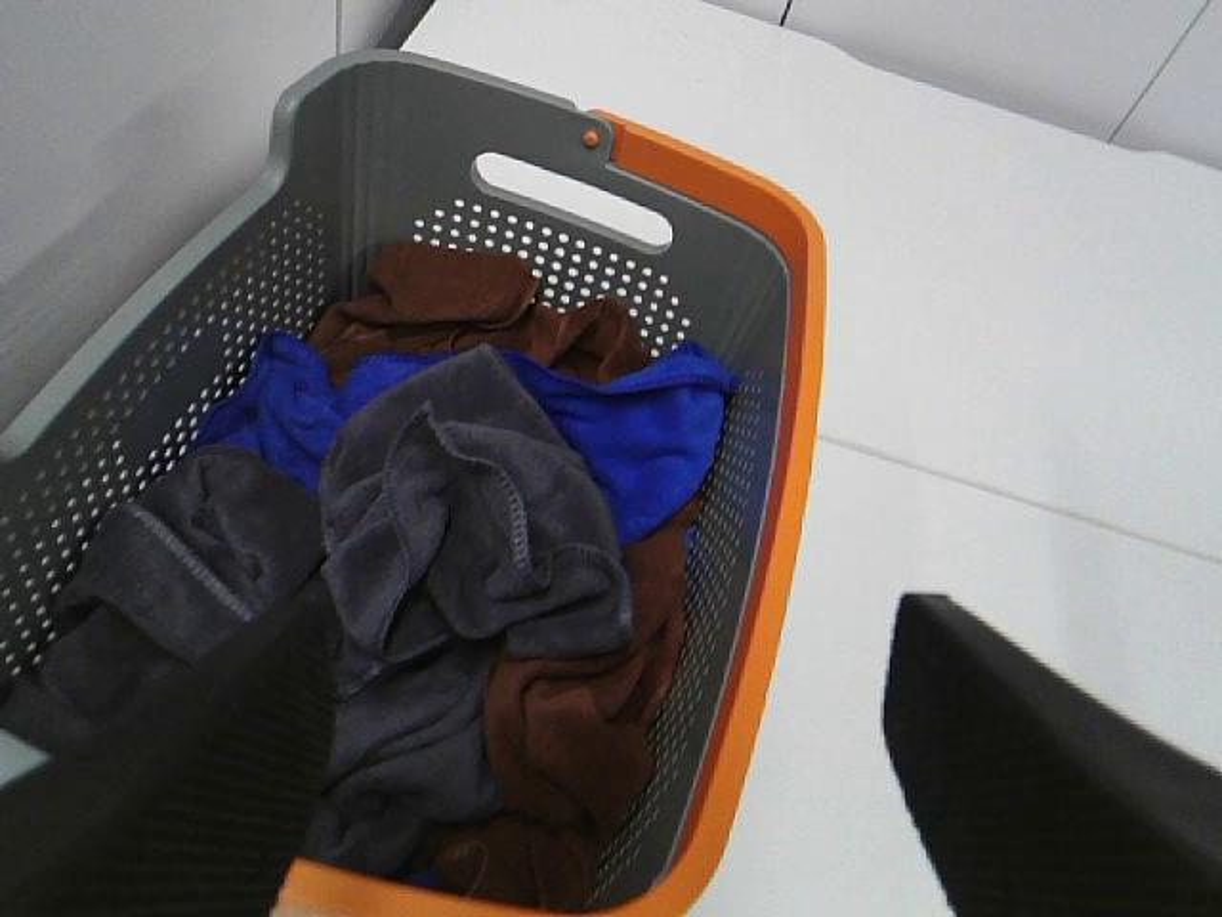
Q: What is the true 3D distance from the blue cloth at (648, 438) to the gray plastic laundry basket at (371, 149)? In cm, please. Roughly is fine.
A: 21cm
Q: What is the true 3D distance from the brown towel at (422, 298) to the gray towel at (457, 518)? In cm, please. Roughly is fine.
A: 16cm
